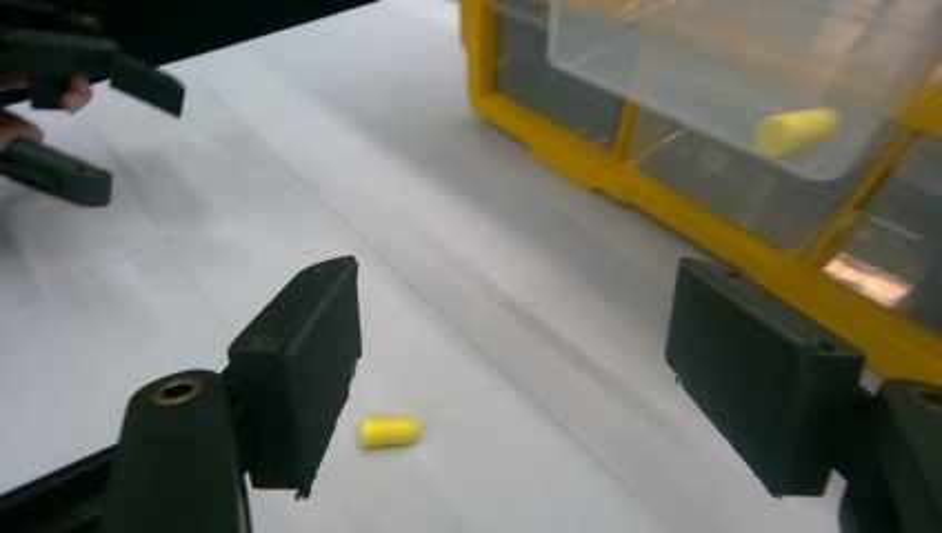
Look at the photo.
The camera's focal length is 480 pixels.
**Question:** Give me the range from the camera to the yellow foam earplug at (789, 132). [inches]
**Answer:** 5.7 in

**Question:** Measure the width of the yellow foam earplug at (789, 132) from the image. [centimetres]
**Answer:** 1.1 cm

